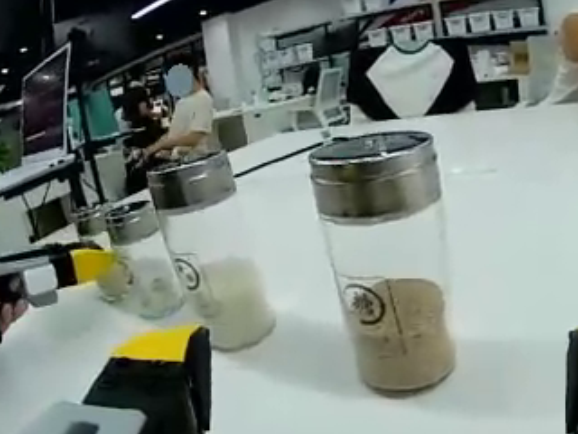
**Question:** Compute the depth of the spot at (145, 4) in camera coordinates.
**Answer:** about 430.7cm

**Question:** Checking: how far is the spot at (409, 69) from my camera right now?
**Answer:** about 122.4cm

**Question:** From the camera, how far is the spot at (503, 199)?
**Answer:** about 36.0cm

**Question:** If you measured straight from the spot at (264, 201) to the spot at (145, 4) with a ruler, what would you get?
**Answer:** about 501.8cm

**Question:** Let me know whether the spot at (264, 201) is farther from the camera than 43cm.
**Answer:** yes

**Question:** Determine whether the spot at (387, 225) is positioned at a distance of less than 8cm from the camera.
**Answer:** no

